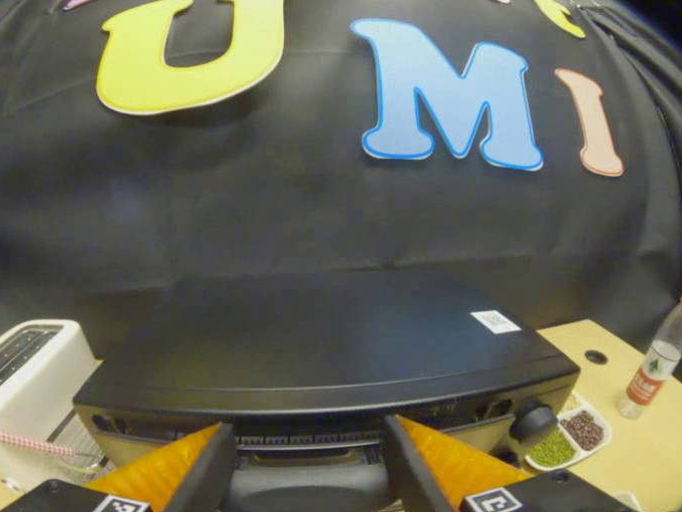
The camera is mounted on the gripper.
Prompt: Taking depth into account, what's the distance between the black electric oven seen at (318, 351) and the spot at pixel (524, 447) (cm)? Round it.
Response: 19 cm

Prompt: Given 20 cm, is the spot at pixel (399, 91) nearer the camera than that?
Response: No

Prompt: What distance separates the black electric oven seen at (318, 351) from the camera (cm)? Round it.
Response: 20 cm

